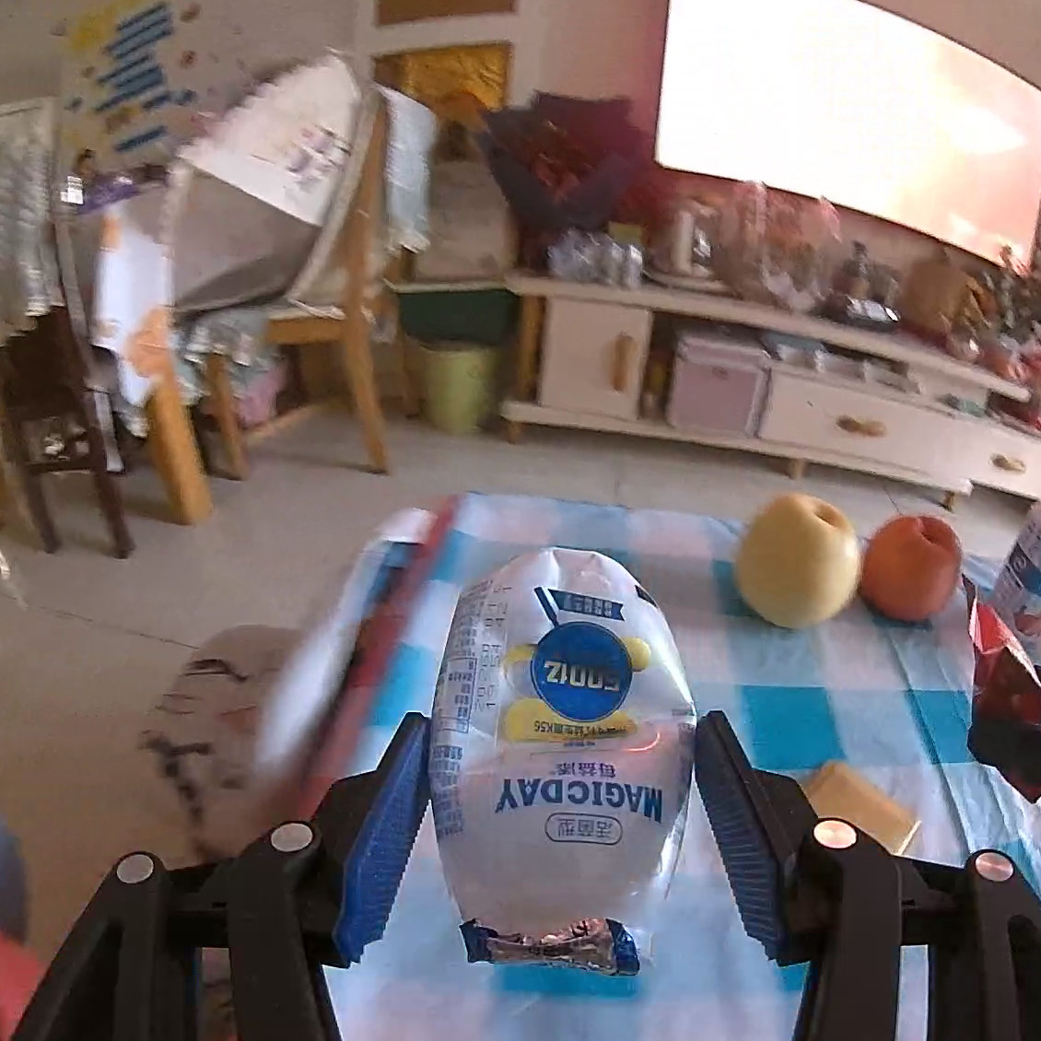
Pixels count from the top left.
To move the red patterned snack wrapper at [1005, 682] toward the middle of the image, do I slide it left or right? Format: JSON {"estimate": "left"}
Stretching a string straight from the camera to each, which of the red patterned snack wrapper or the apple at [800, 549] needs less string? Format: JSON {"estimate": "the red patterned snack wrapper"}
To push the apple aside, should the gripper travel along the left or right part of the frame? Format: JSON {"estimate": "right"}
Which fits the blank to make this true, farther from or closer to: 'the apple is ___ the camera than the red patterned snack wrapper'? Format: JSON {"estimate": "farther from"}
